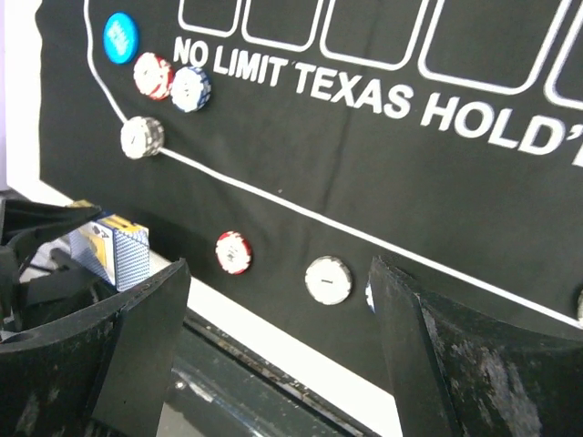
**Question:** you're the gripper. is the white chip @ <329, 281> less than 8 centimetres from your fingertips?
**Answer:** no

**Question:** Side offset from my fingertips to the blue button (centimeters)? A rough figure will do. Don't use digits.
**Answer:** left eighteen centimetres

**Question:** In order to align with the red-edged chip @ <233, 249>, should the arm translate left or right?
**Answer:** left

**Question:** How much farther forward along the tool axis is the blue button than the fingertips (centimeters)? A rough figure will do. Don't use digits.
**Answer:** thirty-two centimetres

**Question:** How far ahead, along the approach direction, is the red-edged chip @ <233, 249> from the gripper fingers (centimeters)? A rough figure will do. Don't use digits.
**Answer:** twelve centimetres

